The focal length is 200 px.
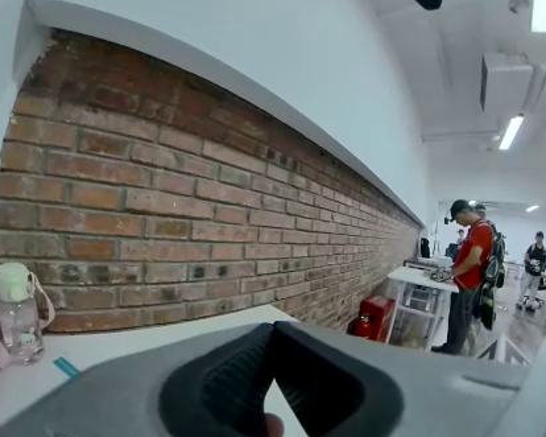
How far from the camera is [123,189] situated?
384mm

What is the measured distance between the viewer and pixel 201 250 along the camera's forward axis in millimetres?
528

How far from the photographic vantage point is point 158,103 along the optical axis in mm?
416

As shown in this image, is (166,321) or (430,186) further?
(430,186)

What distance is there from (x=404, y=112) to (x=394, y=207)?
97.8 centimetres

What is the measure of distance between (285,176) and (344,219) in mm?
544

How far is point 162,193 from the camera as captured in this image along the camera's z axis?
449 millimetres

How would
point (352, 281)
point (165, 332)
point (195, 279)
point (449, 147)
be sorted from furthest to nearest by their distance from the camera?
point (449, 147) > point (352, 281) > point (195, 279) > point (165, 332)

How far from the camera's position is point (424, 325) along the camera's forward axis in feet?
7.583

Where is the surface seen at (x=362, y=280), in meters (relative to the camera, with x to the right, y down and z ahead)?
(0.680, 0.470, 1.401)

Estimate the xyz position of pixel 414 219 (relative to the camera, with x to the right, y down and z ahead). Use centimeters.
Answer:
(237.7, 0.4, 293.4)

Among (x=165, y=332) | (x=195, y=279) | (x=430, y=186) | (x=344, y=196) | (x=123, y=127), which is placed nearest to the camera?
(x=123, y=127)

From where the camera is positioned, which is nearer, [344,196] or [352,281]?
[344,196]

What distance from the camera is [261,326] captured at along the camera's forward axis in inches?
3.88

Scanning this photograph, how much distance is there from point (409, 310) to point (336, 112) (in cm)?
165.5

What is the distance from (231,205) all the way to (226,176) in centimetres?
8.7

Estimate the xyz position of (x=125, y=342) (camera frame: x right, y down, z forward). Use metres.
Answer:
(-0.333, 0.277, 0.340)

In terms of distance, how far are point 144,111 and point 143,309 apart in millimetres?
485

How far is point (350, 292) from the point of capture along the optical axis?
1.265 metres

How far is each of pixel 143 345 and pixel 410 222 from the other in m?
3.505

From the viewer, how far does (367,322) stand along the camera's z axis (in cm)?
131.0

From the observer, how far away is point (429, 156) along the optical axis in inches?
127.84

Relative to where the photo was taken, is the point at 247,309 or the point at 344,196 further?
the point at 344,196
